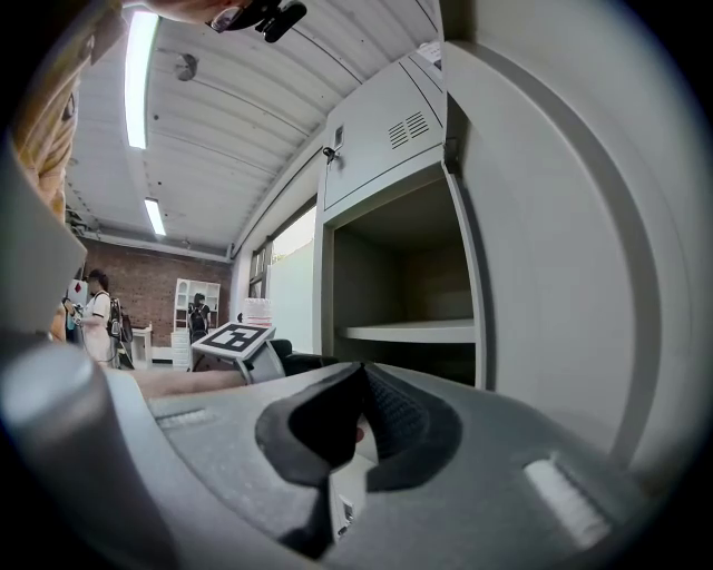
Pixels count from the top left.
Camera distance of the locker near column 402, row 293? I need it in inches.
About 24.0 inches
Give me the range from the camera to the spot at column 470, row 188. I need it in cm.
About 15.1 centimeters
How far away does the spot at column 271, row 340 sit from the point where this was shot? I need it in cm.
About 14.5 centimeters
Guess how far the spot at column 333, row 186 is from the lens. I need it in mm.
About 332 millimeters
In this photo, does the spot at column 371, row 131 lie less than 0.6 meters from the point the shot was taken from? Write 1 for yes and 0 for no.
1
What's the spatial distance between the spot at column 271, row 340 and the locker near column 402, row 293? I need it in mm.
About 526 millimeters
